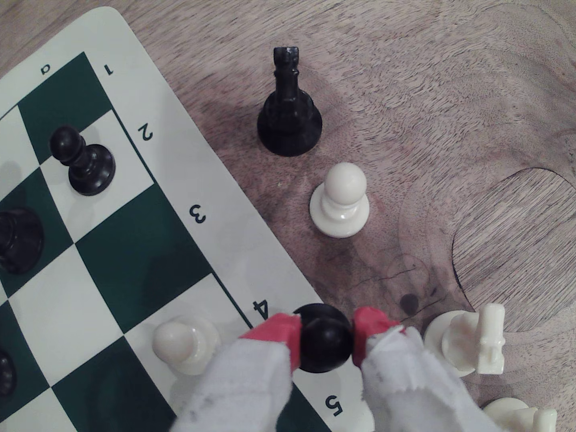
(1) In this picture, how far from the camera is the spot at pixel [105, 26]?
A: 18.4 cm
B: 9.7 cm
C: 34.9 cm
Solution: A
(2) How far does the spot at pixel [18, 38] lie from the point of view of this shot?
A: 11.5 cm
B: 18.9 cm
Solution: B
(3) How far is the spot at pixel [17, 349] from me, looking through this camera?
A: 14.7 cm
B: 8.5 cm
C: 5.0 cm
D: 2.9 cm
Solution: A
(4) what is distance of the spot at pixel [405, 164] to the camera
A: 8.1 cm
B: 11.4 cm
C: 16.2 cm
Solution: C
(5) How far does the camera sit from the spot at pixel [552, 236]?
A: 2.7 cm
B: 15.2 cm
C: 4.8 cm
D: 8.6 cm
Solution: B
(6) Range to the spot at pixel [134, 241]?
A: 28.0 cm
B: 15.7 cm
Solution: B
(7) Compute the depth of the spot at pixel [208, 309] in camera coordinates.
A: 10.0 cm
B: 14.9 cm
Solution: B
(8) If you measured straight from the spot at pixel [405, 164] to the spot at pixel [134, 241] with a ruler, what would you get?
A: 9.4 cm
B: 18.5 cm
Solution: A
